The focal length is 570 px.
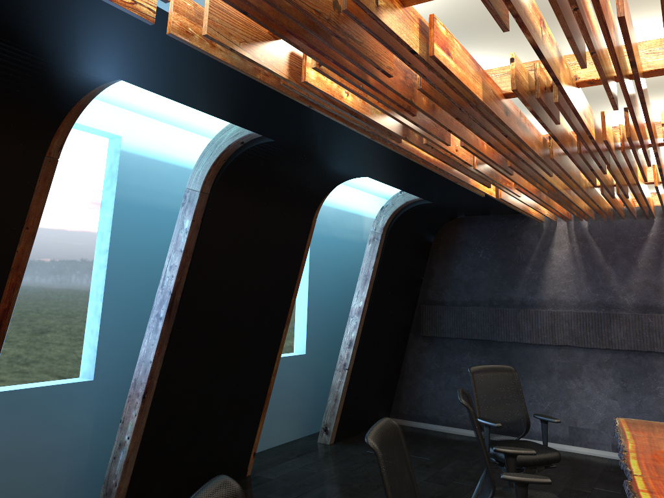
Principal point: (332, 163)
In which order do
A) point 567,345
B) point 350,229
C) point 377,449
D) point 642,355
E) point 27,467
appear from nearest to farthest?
point 377,449 → point 27,467 → point 642,355 → point 567,345 → point 350,229

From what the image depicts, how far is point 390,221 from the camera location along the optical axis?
7482 millimetres

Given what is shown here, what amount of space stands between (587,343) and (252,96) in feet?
19.8

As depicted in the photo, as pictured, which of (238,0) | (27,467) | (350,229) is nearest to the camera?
(238,0)

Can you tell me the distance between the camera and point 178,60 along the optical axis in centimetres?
300

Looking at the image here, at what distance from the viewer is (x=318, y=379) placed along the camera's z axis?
26.0ft

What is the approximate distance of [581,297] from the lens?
7.52 metres

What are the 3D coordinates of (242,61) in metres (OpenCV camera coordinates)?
(-0.44, -0.50, 2.80)

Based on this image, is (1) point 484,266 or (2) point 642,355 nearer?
(2) point 642,355

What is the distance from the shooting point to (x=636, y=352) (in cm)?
707

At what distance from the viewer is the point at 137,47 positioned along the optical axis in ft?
9.39

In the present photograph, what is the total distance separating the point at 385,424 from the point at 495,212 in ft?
18.1

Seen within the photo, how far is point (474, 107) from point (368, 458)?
5071 mm

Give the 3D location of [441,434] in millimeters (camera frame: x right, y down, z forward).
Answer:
(1537, 3781, 7952)

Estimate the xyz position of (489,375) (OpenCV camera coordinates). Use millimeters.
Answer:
(1521, 2043, 5480)

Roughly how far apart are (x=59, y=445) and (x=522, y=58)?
481 cm

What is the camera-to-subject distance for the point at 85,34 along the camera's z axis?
273cm

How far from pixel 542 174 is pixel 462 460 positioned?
3.79 meters

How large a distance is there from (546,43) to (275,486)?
500cm

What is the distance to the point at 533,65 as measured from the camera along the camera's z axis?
3431 millimetres

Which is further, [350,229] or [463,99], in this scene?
[350,229]

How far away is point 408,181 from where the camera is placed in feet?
19.5

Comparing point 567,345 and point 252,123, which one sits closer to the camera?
point 252,123
